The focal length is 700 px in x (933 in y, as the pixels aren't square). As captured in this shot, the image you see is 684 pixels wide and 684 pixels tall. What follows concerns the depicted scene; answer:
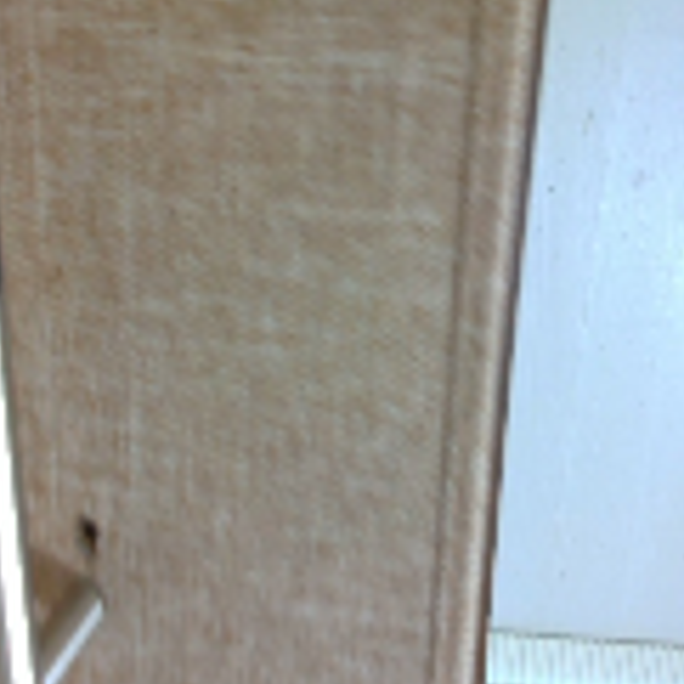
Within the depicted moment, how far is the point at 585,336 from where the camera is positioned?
1.778 feet

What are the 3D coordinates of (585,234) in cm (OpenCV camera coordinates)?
(18.0, -6.0, 52.0)

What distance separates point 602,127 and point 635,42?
0.046 meters

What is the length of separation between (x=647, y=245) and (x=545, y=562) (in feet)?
0.709

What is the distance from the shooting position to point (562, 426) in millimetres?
565

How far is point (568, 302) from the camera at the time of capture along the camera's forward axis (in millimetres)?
535

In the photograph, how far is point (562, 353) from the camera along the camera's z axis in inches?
21.53

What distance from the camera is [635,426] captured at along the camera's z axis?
561mm

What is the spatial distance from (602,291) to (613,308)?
1.4cm

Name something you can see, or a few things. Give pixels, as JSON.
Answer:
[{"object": "brown wooden panel", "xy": [262, 319]}, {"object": "slim silver bar", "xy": [59, 624]}]

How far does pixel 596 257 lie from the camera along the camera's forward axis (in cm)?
52.4

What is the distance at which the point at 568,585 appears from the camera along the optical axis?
605 millimetres

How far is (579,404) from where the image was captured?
0.559m

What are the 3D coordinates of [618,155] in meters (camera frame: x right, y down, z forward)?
(0.197, -0.100, 0.502)
